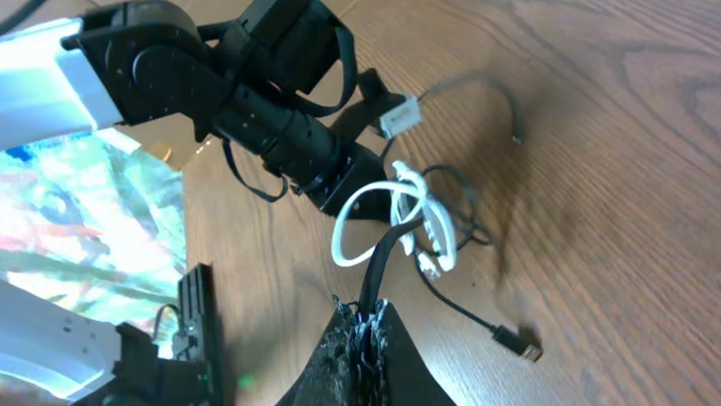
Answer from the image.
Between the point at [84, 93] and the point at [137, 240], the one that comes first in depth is the point at [84, 93].
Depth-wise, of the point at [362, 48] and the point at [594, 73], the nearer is the point at [594, 73].
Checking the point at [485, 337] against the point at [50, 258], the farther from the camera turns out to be the point at [50, 258].
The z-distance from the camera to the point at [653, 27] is 15.3 inches.
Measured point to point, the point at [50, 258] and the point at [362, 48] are 37.5 inches apart.
